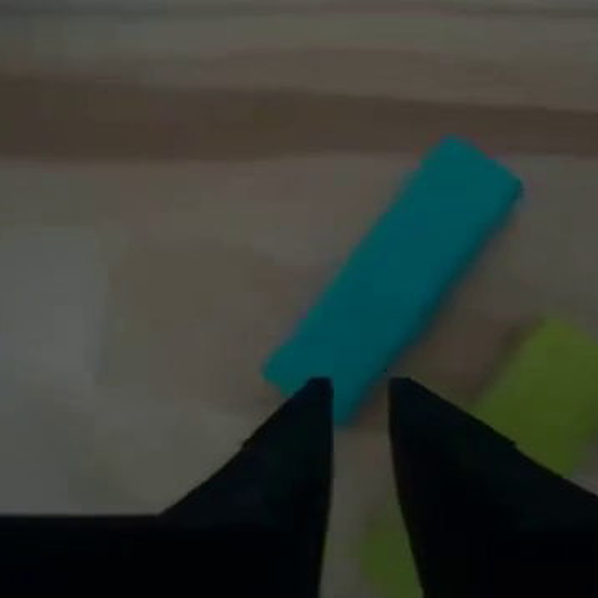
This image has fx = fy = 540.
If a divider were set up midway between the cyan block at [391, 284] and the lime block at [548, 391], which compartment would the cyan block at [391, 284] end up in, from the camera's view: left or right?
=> left
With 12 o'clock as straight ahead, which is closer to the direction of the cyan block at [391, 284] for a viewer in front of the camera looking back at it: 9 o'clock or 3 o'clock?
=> 9 o'clock
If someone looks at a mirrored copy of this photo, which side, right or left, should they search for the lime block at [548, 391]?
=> left
